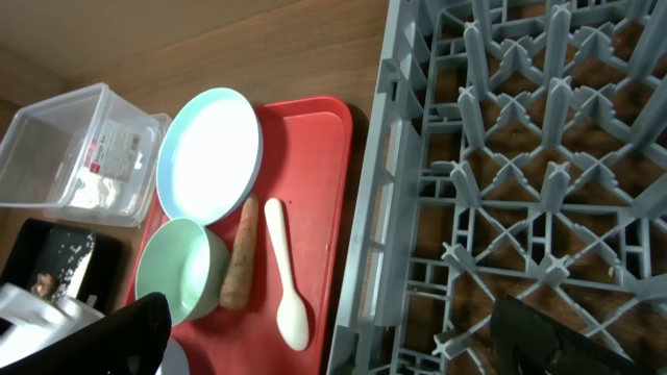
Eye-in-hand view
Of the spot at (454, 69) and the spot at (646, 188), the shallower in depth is the spot at (646, 188).
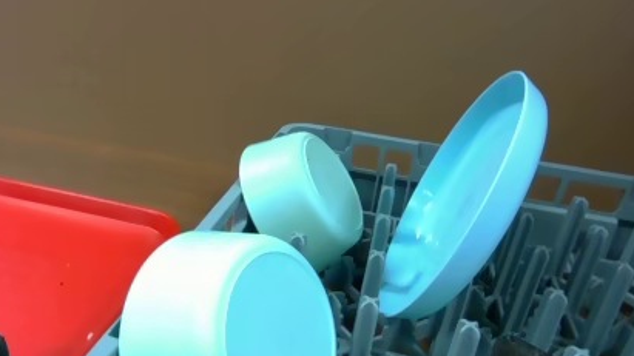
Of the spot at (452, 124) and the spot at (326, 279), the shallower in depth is the spot at (326, 279).
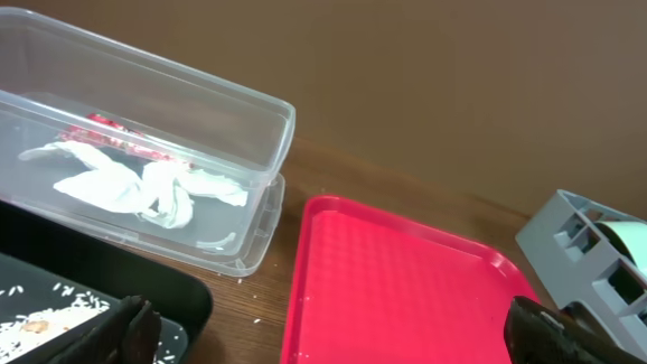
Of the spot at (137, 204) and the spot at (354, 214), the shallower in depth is the spot at (137, 204).
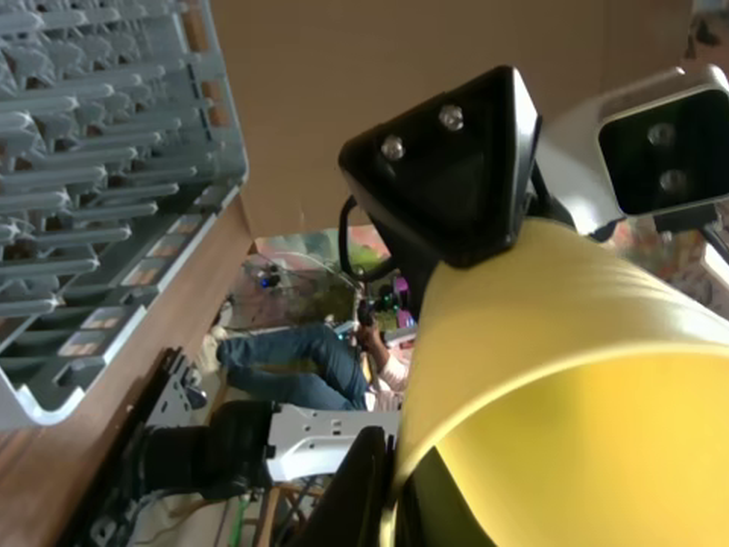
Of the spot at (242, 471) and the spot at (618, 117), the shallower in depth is the spot at (618, 117).
